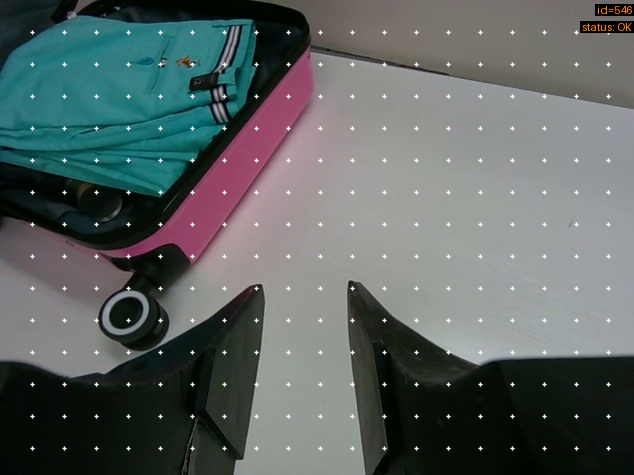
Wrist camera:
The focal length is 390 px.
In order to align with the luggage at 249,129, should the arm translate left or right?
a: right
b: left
b
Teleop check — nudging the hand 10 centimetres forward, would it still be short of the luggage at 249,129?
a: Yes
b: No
a
